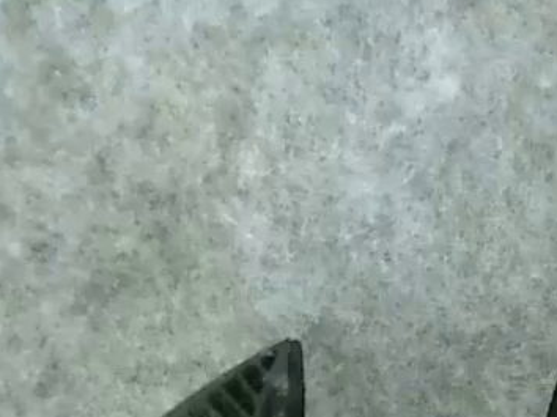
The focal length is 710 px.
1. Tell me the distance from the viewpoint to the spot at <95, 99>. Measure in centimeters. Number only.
13.3
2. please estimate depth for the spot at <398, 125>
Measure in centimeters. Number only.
13.6
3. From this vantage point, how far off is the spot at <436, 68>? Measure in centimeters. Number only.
13.8
